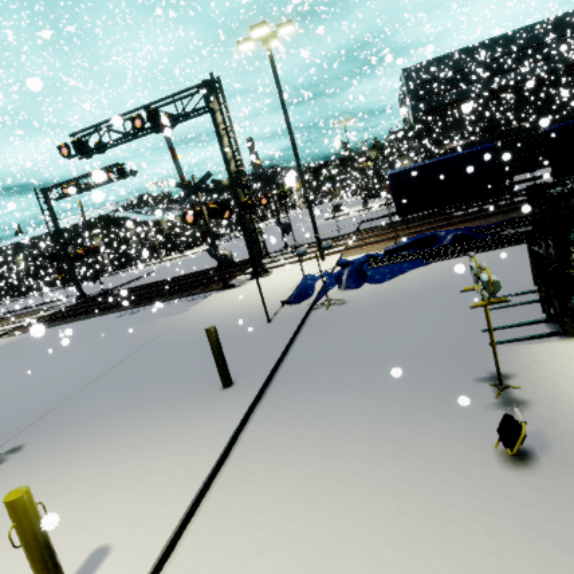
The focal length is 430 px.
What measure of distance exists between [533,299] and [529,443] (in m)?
4.55

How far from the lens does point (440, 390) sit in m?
6.15

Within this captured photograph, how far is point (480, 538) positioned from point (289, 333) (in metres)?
6.77

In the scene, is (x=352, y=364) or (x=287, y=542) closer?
(x=287, y=542)

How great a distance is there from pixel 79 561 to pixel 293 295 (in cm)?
919

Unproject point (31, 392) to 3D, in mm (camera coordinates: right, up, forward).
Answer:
(-7292, -3002, 12064)

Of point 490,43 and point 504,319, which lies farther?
point 490,43

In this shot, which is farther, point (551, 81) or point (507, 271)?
point (551, 81)

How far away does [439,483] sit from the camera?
441cm

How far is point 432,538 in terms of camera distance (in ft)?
12.4

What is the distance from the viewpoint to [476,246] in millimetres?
13906

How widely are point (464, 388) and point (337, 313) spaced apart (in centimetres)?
542

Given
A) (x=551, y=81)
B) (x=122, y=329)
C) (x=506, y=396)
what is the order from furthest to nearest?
1. (x=551, y=81)
2. (x=122, y=329)
3. (x=506, y=396)

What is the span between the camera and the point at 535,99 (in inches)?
2022

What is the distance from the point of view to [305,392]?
23.7ft

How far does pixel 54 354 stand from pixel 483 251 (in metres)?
15.8

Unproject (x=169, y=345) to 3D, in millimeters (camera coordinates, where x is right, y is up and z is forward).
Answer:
(-3313, -1642, 12000)

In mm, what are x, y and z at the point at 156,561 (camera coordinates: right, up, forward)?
(-1322, -2761, 4341)

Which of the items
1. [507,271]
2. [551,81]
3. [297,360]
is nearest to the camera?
[297,360]

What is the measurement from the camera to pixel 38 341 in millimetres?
20477

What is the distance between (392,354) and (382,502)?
145 inches

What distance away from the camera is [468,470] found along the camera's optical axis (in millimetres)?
4495

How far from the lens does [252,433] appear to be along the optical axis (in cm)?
633
